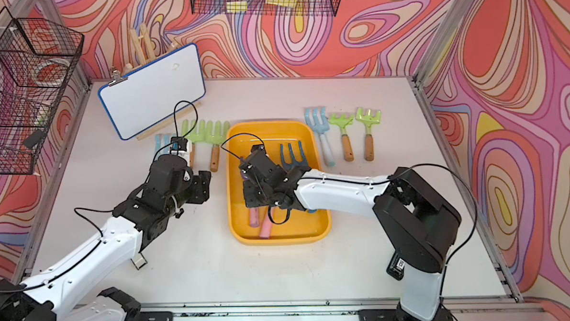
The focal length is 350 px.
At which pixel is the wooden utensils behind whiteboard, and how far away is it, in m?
(139, 48), 0.907 m
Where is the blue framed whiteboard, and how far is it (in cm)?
(144, 98), 66.5 cm
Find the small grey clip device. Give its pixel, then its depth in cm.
(138, 260), 82.3 cm
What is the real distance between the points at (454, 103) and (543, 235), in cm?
43.0
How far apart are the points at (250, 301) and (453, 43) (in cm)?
94.9
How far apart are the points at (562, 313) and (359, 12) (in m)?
0.85
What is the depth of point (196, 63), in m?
1.03
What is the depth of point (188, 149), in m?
0.77
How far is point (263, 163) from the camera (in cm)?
73.3
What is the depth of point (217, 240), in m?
0.88
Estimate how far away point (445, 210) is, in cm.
51.5
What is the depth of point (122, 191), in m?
0.65
